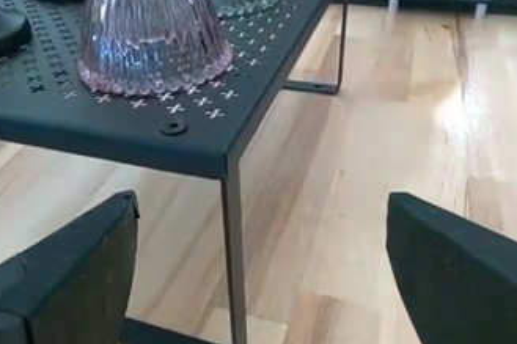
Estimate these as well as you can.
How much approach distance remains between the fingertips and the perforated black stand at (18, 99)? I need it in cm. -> To be level with the perforated black stand at (18, 99), the gripper must still advance 10.0cm.
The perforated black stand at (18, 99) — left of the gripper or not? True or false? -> True.
